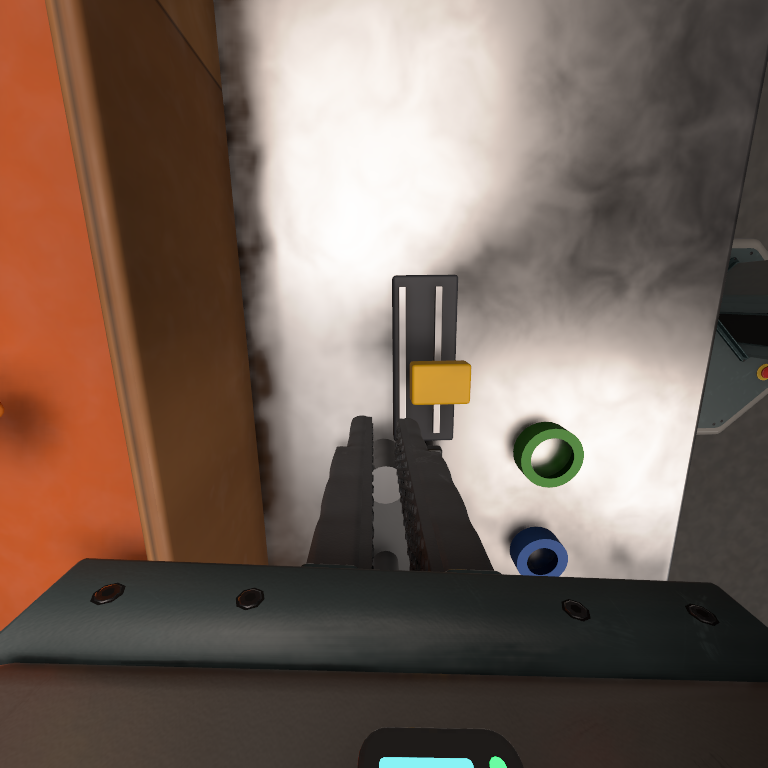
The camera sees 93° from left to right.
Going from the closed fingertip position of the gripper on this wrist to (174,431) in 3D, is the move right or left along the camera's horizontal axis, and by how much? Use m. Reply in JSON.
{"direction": "left", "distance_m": 0.127}

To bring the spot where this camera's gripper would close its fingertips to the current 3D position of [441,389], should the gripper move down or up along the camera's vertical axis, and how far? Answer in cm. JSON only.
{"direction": "up", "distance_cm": 2.5}

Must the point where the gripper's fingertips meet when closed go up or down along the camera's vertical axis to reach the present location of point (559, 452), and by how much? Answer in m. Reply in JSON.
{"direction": "down", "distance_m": 0.043}

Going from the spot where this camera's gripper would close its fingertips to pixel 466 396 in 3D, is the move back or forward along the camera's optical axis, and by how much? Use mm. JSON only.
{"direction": "forward", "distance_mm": 101}

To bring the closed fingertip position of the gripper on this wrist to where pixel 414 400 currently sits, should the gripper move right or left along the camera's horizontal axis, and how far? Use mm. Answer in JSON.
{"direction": "right", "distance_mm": 26}

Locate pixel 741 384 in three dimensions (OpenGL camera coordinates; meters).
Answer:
(1.013, -0.001, -1.034)

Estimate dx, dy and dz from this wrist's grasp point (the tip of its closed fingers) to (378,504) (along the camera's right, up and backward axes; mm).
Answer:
(-6, -96, -175)

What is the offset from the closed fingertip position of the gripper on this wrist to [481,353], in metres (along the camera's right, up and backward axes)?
(0.097, 0.060, -0.158)

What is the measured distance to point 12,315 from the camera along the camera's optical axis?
295mm

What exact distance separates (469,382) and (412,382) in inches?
1.87

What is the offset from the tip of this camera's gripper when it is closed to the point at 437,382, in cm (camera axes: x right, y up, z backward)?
(4.5, 3.1, -9.7)

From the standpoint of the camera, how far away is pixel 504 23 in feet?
0.991

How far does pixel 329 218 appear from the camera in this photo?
1.089 ft

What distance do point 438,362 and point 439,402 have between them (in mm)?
34

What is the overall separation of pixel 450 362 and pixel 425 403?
0.041 metres

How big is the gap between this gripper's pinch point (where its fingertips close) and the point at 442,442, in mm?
191

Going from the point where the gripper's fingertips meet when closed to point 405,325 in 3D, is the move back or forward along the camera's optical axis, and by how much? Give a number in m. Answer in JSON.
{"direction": "forward", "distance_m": 0.127}

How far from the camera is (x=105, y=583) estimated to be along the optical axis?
6.5cm

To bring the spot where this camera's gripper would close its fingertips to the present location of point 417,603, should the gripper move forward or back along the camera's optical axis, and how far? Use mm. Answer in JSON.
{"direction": "back", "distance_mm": 141}

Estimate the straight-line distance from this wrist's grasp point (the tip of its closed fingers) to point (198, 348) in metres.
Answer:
0.148
